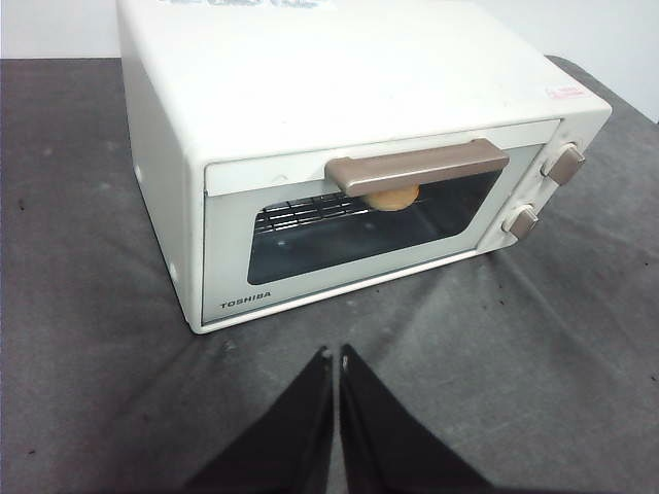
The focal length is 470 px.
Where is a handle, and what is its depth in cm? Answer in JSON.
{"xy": [378, 174], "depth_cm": 28.8}
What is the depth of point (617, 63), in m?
1.11
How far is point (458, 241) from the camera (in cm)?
47.1
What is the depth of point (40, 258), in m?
0.41
